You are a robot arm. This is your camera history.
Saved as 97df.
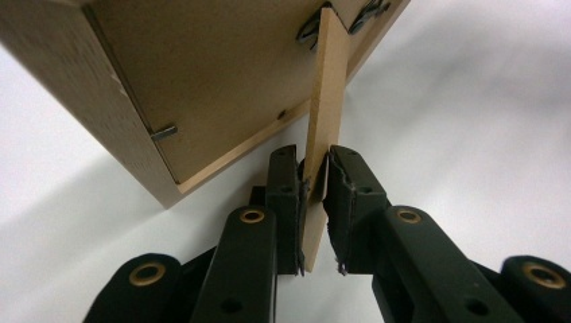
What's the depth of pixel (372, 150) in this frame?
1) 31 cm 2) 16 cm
2
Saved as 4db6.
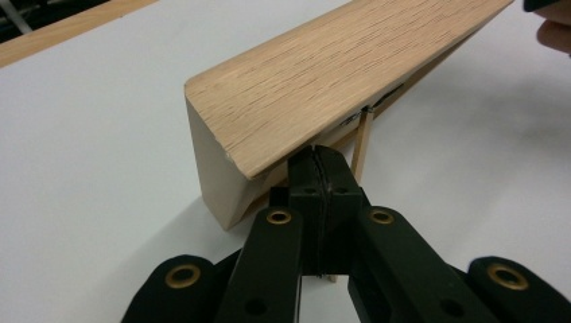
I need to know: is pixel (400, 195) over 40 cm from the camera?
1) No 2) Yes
1
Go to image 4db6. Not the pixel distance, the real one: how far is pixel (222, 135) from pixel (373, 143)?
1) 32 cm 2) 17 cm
2
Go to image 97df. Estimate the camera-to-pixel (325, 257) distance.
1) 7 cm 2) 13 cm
2
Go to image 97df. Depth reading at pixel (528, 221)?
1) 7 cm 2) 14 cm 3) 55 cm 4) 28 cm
2
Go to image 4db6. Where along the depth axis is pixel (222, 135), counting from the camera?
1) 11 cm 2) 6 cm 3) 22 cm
2
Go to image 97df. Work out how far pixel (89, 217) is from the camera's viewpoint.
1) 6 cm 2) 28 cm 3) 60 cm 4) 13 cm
4
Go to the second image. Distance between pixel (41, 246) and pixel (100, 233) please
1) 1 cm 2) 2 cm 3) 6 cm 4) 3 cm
4
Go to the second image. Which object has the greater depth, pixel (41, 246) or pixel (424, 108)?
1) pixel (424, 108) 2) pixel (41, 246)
1
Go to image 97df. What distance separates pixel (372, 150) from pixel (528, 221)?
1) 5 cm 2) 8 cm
2
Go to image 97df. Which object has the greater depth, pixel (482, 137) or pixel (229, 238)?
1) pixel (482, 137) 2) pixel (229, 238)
1
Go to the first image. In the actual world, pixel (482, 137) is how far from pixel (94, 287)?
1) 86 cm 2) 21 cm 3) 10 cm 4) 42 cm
2
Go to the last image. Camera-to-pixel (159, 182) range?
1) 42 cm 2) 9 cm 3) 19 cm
3
